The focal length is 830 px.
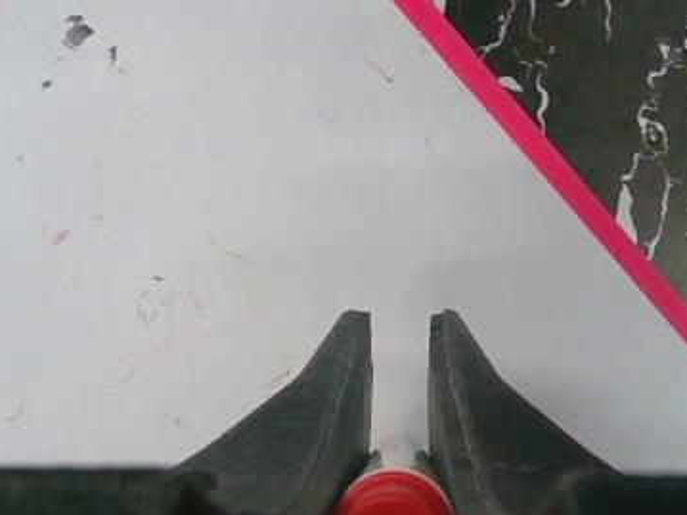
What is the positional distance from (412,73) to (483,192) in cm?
3.0

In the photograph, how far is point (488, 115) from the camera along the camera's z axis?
0.168 metres

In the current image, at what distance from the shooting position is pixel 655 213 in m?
0.307

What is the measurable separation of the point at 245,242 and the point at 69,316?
40 mm

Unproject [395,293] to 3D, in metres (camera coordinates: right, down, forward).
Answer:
(0.012, 0.008, 0.182)

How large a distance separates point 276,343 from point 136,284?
0.032m

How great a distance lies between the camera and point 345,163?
169 mm

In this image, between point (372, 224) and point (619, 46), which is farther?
point (619, 46)

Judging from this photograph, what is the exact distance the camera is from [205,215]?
17.1 centimetres

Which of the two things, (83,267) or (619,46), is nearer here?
(83,267)

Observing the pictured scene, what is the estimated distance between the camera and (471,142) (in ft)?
0.556

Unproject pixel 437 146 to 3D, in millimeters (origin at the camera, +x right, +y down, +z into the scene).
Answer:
(19, -23, 169)

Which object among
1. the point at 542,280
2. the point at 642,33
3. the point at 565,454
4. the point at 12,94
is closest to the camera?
the point at 565,454

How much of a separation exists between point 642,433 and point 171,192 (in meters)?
0.125

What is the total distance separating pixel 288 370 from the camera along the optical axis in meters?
0.187

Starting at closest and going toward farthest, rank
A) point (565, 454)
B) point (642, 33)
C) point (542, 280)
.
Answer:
point (565, 454) → point (542, 280) → point (642, 33)

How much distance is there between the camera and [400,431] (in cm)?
19.5

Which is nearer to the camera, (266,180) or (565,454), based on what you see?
(565,454)

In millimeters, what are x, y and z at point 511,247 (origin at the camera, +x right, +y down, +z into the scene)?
(37, -2, 179)

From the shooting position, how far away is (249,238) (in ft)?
0.571

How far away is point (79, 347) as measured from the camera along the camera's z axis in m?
0.180

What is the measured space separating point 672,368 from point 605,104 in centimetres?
15.6
